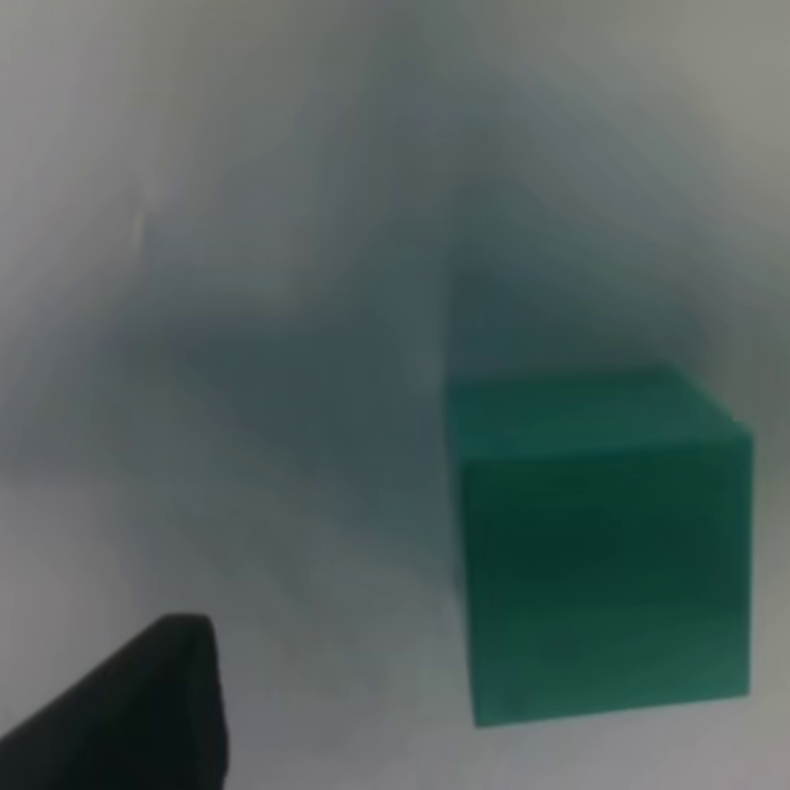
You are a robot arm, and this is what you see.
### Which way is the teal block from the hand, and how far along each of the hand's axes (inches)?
0.3 to the right, 0.5 up and 0.6 forward

